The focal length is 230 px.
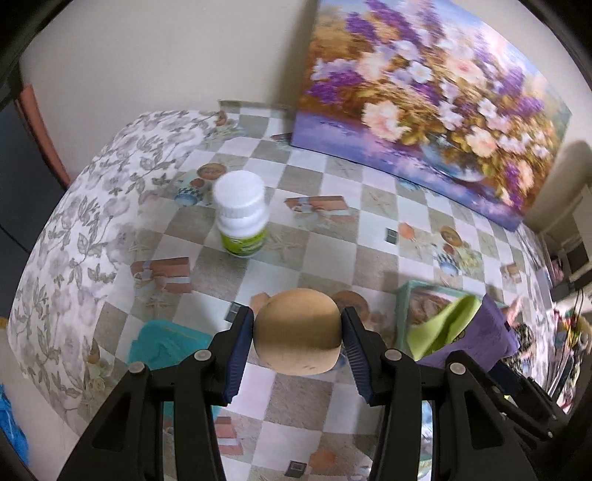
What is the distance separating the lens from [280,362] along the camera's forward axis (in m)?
0.11

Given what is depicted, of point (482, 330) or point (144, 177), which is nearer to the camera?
point (482, 330)

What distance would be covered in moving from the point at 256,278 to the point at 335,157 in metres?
0.27

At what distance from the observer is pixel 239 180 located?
206mm

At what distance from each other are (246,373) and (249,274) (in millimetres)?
118

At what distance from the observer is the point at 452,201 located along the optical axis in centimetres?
38.2

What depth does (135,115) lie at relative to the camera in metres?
0.46

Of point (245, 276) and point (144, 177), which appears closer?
point (245, 276)

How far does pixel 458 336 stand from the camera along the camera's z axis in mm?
142

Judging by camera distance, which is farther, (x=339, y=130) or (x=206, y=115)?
(x=206, y=115)

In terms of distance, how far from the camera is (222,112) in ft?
1.32

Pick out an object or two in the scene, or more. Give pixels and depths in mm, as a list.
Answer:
- tan ball (298,333): 105 mm
- bottle (242,216): 204 mm

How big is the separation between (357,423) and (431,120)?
466 mm

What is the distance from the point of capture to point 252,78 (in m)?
0.38

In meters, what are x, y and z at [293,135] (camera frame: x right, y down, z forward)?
(-0.003, -0.217, 0.374)

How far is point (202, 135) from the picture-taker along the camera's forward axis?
394mm

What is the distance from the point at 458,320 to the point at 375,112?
1.108 feet

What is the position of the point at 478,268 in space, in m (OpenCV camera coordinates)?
(0.332, 0.025, 0.312)
